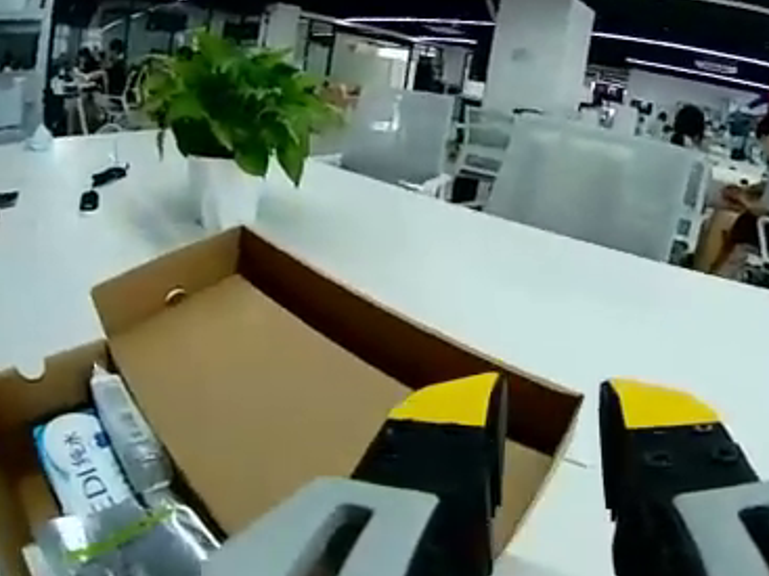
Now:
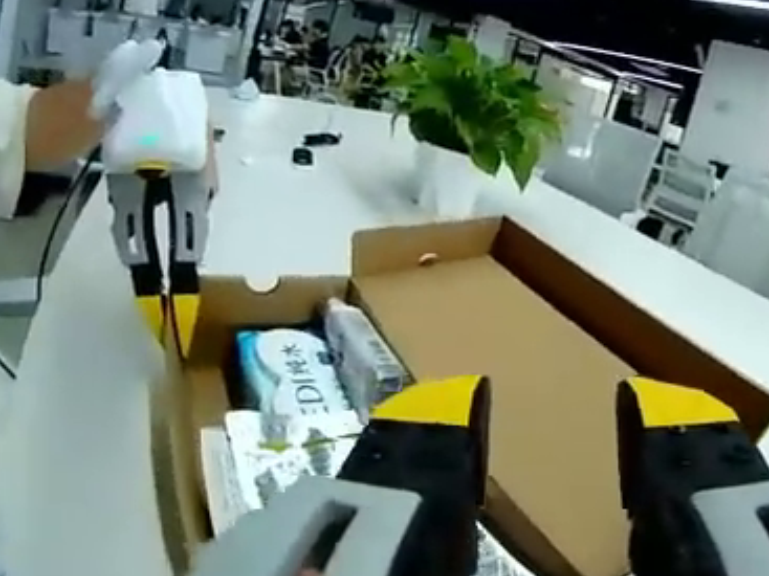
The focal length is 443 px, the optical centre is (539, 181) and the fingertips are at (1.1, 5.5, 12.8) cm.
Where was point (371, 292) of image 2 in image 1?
[123, 352]
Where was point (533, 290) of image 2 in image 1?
[287, 308]
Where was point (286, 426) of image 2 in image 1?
[85, 528]
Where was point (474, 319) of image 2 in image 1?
[223, 360]
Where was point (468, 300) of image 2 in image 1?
[216, 338]
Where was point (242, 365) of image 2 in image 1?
[43, 464]
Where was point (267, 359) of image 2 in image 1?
[54, 453]
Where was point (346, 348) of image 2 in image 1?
[109, 427]
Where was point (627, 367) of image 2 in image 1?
[397, 384]
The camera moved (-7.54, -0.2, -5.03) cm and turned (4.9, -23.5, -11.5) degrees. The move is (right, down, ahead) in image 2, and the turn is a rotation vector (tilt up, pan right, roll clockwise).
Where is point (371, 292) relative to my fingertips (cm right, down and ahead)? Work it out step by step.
In image 1: (123, 352)
Lens distortion: too large to triangulate
Estimated depth: about 32.1 cm
Right of the camera: about -13.1 cm
Down from the camera: about 8.7 cm
Offset = (right, down, depth) - fingertips = (-13.1, 8.7, 32.1) - (1.1, 5.5, 12.8) = (-14.2, 3.2, 19.3) cm
Between the fingers? no
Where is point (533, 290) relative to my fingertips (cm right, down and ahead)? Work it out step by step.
In image 1: (287, 308)
Lens distortion: too large to triangulate
Estimated depth: about 38.4 cm
Right of the camera: about -0.5 cm
Down from the camera: about 9.7 cm
Offset = (right, down, depth) - fingertips = (-0.5, 9.7, 38.4) - (1.1, 5.5, 12.8) = (-1.6, 4.2, 25.6) cm
Between the fingers? no
